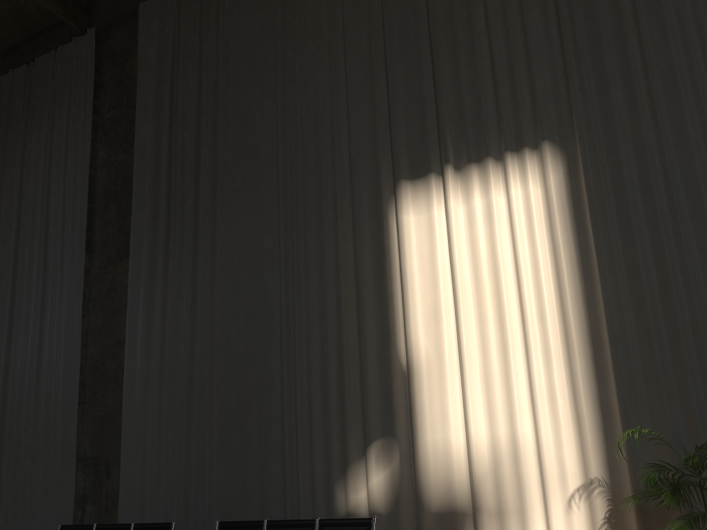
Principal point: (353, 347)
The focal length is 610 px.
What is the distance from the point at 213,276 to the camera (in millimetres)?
7883

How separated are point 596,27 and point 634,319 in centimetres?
307

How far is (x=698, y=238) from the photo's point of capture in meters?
5.42

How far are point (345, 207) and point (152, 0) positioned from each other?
532cm

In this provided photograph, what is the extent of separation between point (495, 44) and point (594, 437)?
4.32m

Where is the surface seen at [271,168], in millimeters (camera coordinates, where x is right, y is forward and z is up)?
(-1046, 7758, 2289)

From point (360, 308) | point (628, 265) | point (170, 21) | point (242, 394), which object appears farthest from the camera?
point (170, 21)

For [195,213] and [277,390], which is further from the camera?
[195,213]

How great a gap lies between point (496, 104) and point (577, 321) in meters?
2.59

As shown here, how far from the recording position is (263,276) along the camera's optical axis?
751 centimetres

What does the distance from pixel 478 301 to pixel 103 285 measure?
5753mm

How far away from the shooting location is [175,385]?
786 centimetres

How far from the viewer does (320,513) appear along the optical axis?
6.60 m

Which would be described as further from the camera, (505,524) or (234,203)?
(234,203)

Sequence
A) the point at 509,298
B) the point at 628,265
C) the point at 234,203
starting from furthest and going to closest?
the point at 234,203 > the point at 509,298 > the point at 628,265

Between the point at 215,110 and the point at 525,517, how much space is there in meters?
6.60

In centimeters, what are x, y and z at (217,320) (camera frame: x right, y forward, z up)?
(-175, 777, 34)

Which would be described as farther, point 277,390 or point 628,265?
point 277,390

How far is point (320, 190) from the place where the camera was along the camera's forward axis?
7330mm

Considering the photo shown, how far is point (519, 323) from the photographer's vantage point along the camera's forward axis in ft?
19.9

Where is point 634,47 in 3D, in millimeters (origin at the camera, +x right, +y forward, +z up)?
(2757, 5961, 2939)

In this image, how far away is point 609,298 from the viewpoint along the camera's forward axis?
566cm

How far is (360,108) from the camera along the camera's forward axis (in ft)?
24.0
